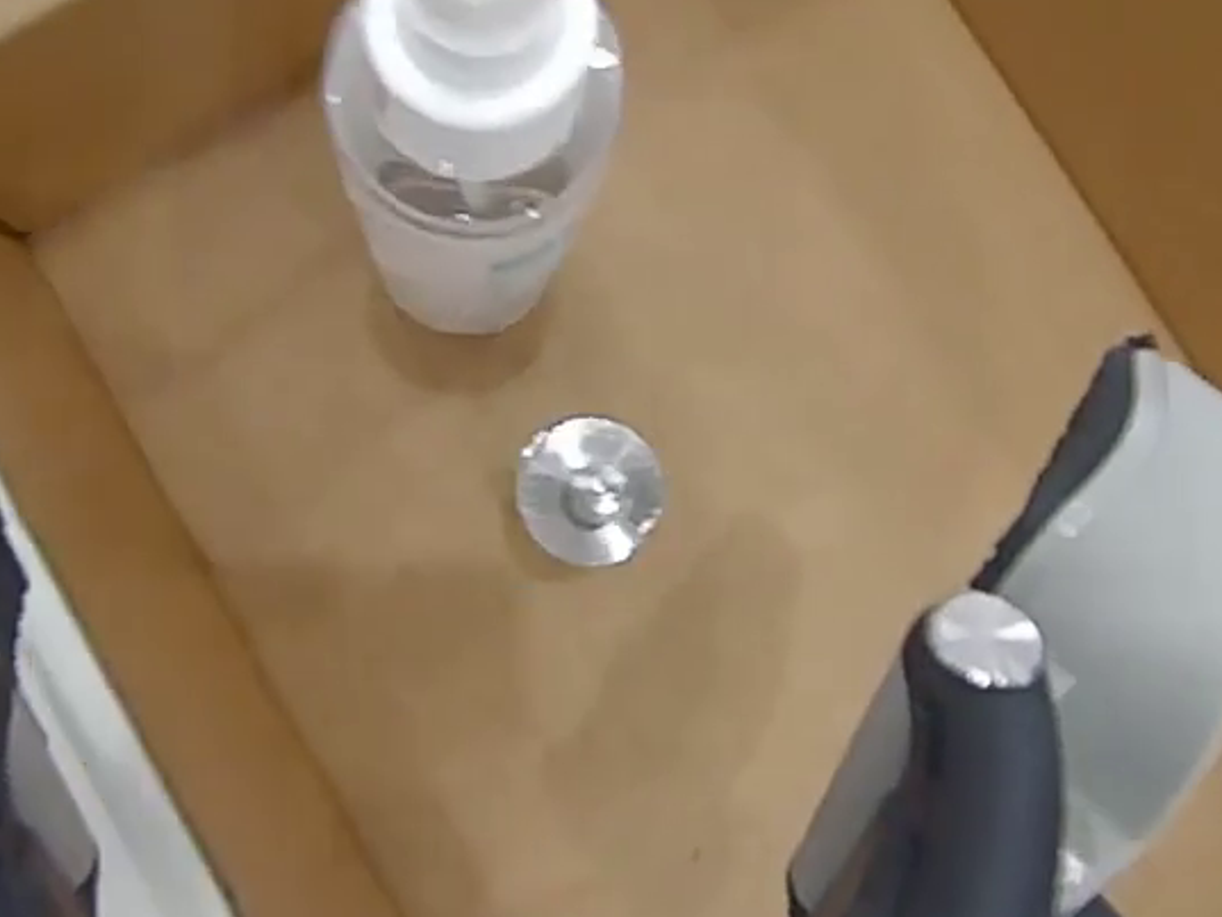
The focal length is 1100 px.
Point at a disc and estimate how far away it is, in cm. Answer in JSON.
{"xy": [583, 488], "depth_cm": 22.0}
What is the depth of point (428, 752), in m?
0.218
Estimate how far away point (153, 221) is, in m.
0.229
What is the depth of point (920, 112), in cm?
23.5
